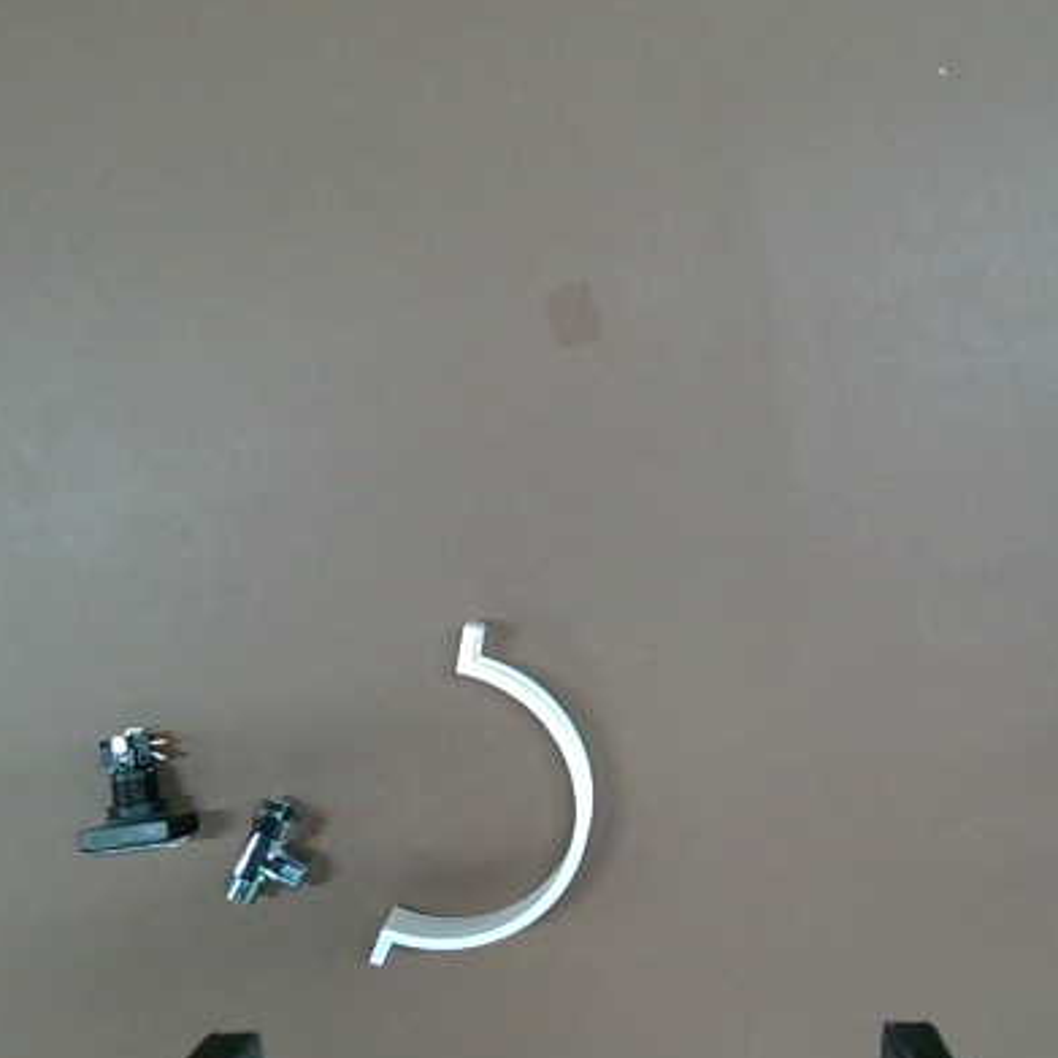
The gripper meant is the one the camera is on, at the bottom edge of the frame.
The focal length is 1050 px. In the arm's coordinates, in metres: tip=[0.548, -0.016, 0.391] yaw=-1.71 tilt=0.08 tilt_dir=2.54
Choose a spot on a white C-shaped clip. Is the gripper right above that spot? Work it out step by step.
White C-shaped clip: pixel (409, 929)
Going straight down, the gripper lands at: (651, 654)
Offset right in the image ≈ -0.133 m
Offset up in the image ≈ -0.146 m
Image right, in the arm's axes = (cos(yaw), sin(yaw)) = (cos(-1.71), sin(-1.71)) = (-0.139, -0.990)
Image up, in the arm's axes = (-sin(yaw), cos(yaw)) = (0.990, -0.139)
Move = offset right × image right + offset up × image up = -0.133 × (-0.139, -0.990) + (-0.146) × (0.990, -0.139) = (-0.126, 0.152) m
Goal = tip + move = (0.548, -0.016) + (-0.126, 0.152) = (0.422, 0.136) m
Distance to move = √((-0.126)² + 0.152²) = 0.197 m
Lined up (within 0.02 m)? 0.197 ≥ 0.02, so no
